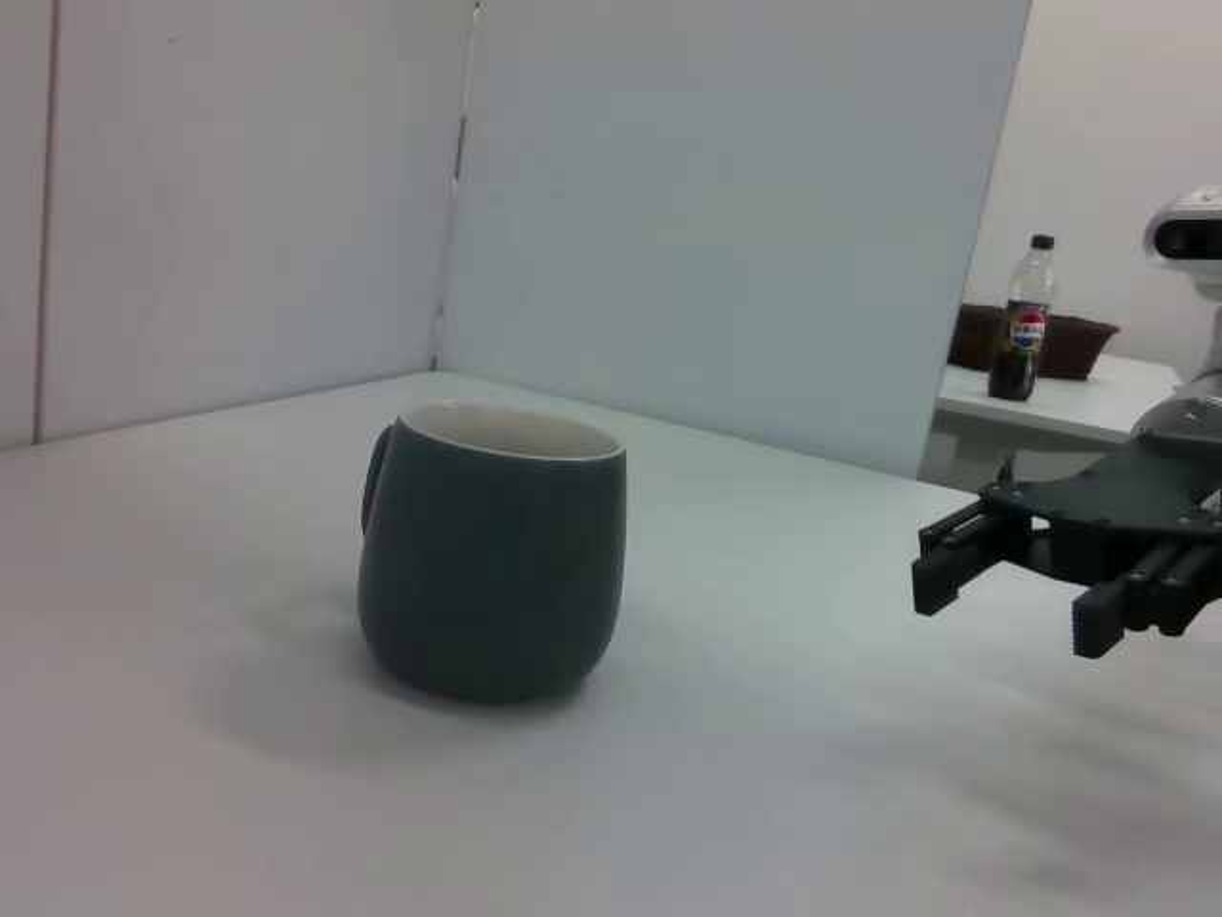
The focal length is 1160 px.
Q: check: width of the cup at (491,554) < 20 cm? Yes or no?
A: Yes
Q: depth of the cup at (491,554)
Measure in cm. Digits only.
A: 37.7
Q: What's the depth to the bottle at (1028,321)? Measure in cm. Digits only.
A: 167.1
